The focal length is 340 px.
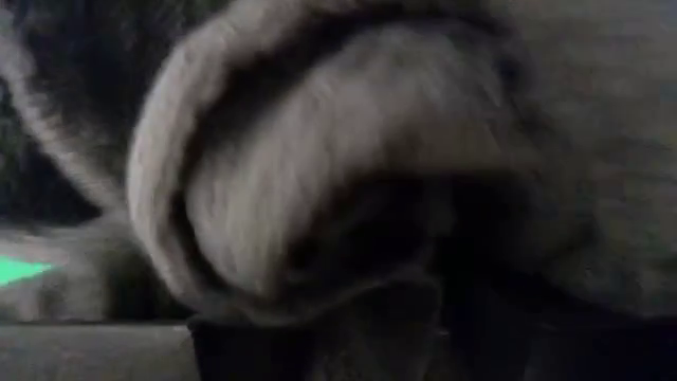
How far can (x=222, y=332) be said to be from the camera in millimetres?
43

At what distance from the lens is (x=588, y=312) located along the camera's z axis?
0.201ft

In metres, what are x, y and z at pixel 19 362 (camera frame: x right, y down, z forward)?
(-0.035, 0.018, 0.037)

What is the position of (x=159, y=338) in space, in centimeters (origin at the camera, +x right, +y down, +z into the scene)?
(-1.9, 1.5, 3.5)

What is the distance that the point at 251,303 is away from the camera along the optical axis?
6.3 cm

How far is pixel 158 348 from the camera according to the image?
0.118 ft

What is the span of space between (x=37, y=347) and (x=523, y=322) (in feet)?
0.22

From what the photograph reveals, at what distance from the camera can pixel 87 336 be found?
3.6cm

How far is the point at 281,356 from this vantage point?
0.07 meters

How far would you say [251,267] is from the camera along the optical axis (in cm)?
6.5

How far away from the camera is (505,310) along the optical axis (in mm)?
64

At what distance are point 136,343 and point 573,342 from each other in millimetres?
56

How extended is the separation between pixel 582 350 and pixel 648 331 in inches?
0.39

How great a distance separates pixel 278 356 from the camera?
63 millimetres

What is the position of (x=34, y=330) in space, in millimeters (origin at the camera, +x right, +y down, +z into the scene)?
(-32, 14, 36)
